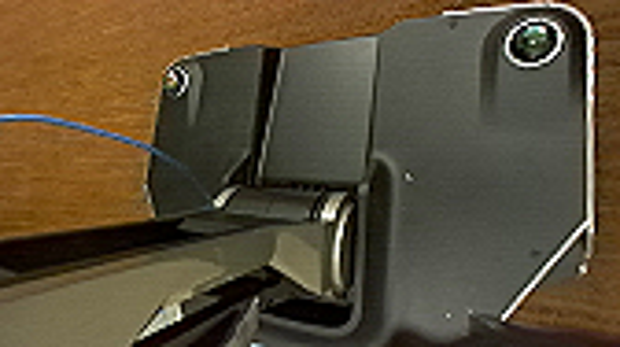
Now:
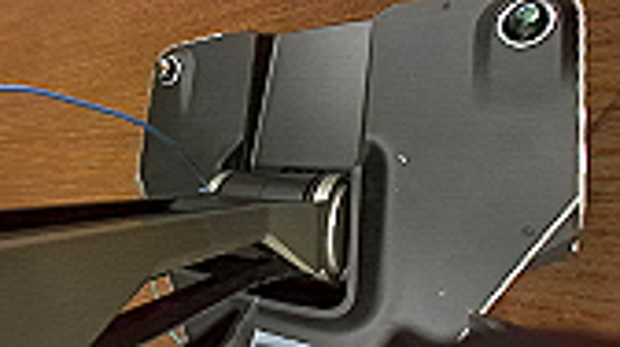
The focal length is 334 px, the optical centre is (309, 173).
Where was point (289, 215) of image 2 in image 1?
[297, 237]
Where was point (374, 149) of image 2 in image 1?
[381, 167]
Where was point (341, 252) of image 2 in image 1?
[348, 271]
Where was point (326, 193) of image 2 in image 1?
[333, 211]
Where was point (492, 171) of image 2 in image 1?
[499, 191]
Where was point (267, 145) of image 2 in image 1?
[274, 160]
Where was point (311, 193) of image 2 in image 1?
[319, 211]
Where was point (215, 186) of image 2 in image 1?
[223, 201]
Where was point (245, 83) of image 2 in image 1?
[252, 97]
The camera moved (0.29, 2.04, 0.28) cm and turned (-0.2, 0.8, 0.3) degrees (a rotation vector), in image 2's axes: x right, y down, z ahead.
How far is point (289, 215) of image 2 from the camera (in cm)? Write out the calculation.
Match in image 1: (297, 237)
Lens distortion: small
With the camera's turn undone = (297, 237) rotated by (0.2, -0.8, -0.3) degrees = (293, 236)
Disparity in y = 236 − 215 = 21 px
Pixels from centre = 236 − 173 = 63 px
Depth = (focal length × move down − pixels from centre × move ahead) ÷ disparity = (334 × 2.04 − 63 × 0.28) ÷ 21 = (681.36 − 17.64) ÷ 21 = 663.72 ÷ 21 = 31.6 cm
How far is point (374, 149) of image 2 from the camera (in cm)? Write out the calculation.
Match in image 1: (381, 167)
Lens distortion: small
With the camera's turn undone = (381, 167) rotated by (0.2, -0.8, -0.3) degrees = (376, 165)
Disparity in y = 165 − 149 = 16 px
Pixels from centre = 165 − 173 = -8 px
Depth = (focal length × move down − pixels from centre × move ahead) ÷ disparity = (334 × 2.04 − (-8) × 0.28) ÷ 16 = (681.36 − (-2.24)) ÷ 16 = 683.6 ÷ 16 = 42.7 cm
